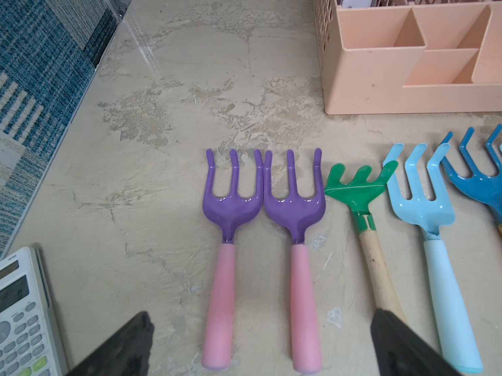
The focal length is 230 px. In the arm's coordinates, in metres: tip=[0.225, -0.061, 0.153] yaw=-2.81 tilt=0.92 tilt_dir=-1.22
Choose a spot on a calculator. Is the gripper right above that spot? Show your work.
Calculator: at (1, 332)
Going straight down, the gripper lands at: (270, 317)
Error right in the image ≈ -0.260 m
Error up in the image ≈ -0.012 m
Image right, in the arm's axes = (cos(yaw), sin(yaw)) = (cos(-2.81), sin(-2.81)) = (-0.946, -0.326)
Image up, in the arm's axes = (-sin(yaw), cos(yaw)) = (0.326, -0.946)
Move = error right × image right + error up × image up = -0.260 × (-0.946, -0.326) + (-0.012) × (0.326, -0.946) = (0.242, 0.096) m
New position = tip + move = (0.225, -0.061) + (0.242, 0.096) = (0.467, 0.035) m
Distance to move = √(0.242² + 0.096²) = 0.260 m
Lined up (within 0.02 m)? 0.260 ≥ 0.02, so no
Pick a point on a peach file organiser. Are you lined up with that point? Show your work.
Peach file organiser: at (441, 87)
Going straight down, the gripper lands at: (270, 317)
Error right in the image ≈ 0.205 m
Error up in the image ≈ 0.229 m
Image right, in the arm's axes = (cos(yaw), sin(yaw)) = (cos(-2.81), sin(-2.81)) = (-0.946, -0.326)
Image up, in the arm's axes = (-sin(yaw), cos(yaw)) = (0.326, -0.946)
Move = error right × image right + error up × image up = 0.205 × (-0.946, -0.326) + 0.229 × (0.326, -0.946) = (-0.119, -0.283) m
New position = tip + move = (0.225, -0.061) + (-0.119, -0.283) = (0.106, -0.344) m
Distance to move = √((-0.119)² + (-0.283)²) = 0.307 m
Lined up (within 0.02 m)? 0.307 ≥ 0.02, so no
